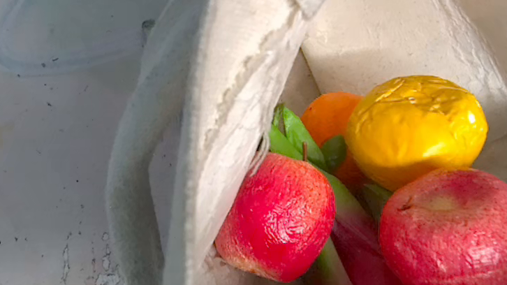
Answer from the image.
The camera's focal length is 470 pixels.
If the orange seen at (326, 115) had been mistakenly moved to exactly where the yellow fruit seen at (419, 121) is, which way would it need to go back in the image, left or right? left
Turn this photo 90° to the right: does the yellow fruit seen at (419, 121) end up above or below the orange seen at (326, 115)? below
